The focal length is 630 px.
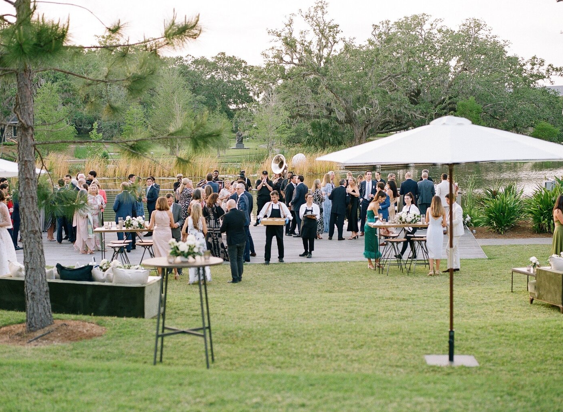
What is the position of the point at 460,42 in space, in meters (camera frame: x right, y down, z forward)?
(15.69, -14.33, 55.18)

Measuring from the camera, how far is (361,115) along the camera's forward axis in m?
52.3

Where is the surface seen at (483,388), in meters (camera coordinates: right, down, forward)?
(1.90, 1.72, 5.93)

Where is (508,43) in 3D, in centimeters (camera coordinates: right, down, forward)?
(2095, -1500, 5795)

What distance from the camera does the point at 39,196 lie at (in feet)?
28.7

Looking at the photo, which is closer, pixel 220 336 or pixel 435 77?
pixel 220 336

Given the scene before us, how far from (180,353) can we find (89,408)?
211cm

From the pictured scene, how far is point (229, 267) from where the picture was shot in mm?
15070

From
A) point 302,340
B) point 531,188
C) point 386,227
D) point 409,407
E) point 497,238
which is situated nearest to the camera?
point 409,407

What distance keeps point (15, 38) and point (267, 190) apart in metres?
12.5

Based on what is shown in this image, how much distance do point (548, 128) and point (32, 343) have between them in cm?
4958

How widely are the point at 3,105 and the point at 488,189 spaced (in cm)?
1739

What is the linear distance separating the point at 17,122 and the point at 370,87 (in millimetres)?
43885

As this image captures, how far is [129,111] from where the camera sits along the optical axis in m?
53.6

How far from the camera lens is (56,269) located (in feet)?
34.7

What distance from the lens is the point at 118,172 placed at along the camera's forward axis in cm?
3573

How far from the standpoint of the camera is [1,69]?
27.0 ft

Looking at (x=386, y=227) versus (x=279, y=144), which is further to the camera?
(x=279, y=144)

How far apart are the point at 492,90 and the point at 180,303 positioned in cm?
4900

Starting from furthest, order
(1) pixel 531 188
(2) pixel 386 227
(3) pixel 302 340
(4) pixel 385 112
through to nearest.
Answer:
(4) pixel 385 112 > (1) pixel 531 188 > (2) pixel 386 227 > (3) pixel 302 340

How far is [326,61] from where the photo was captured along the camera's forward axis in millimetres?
51225

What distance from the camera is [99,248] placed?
17617mm

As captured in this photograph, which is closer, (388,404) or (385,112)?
(388,404)
